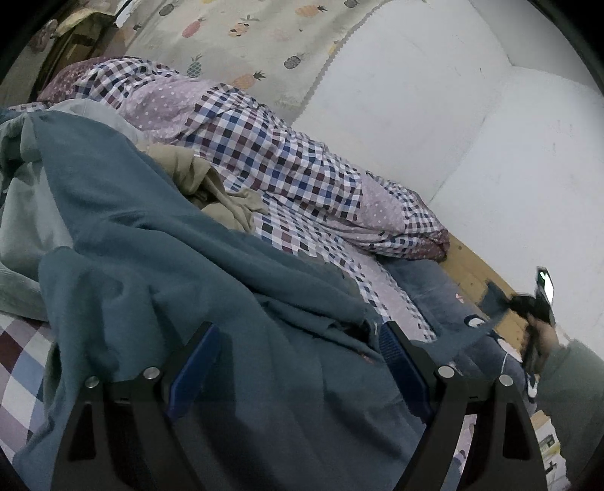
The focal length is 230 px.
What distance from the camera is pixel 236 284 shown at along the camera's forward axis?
15.2 centimetres

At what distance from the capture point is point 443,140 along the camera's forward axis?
1178mm

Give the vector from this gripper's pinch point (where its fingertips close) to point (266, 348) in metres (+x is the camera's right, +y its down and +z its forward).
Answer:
(-0.020, 0.020, 0.010)

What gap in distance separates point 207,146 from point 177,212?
0.497 m

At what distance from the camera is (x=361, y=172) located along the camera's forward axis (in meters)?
0.889

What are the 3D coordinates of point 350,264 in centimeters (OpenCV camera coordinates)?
(15.9, 0.7, 68.6)

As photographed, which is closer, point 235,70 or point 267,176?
point 267,176

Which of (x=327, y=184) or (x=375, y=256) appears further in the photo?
(x=375, y=256)

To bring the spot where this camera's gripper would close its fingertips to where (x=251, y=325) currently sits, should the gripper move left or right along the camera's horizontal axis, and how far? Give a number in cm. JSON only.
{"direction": "left", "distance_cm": 2.8}

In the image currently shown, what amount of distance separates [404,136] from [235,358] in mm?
1468

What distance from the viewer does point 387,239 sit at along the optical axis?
35.72 inches

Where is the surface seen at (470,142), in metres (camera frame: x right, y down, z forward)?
(1.283, -0.890, 1.201)

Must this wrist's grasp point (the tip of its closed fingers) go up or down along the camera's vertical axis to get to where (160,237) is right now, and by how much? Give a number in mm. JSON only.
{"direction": "up", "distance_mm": 52}

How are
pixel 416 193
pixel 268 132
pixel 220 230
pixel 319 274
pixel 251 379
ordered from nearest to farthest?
pixel 251 379, pixel 220 230, pixel 319 274, pixel 268 132, pixel 416 193

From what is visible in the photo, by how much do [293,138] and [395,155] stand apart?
2.658 ft

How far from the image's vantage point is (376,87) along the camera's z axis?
3.134 ft

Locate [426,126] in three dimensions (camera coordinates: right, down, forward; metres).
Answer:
(0.811, -0.854, 1.114)

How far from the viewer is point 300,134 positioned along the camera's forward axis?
0.837 meters

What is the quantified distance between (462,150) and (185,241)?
184.5 centimetres

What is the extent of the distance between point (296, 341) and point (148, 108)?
690 millimetres

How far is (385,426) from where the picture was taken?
202 mm

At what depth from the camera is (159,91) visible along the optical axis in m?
0.437

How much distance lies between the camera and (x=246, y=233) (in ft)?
0.868

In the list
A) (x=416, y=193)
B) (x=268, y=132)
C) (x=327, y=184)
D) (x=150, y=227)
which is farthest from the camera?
(x=416, y=193)

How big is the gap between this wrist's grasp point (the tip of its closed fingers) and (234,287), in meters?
0.047

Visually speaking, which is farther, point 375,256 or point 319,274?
point 375,256

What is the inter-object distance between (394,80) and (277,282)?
4.550ft
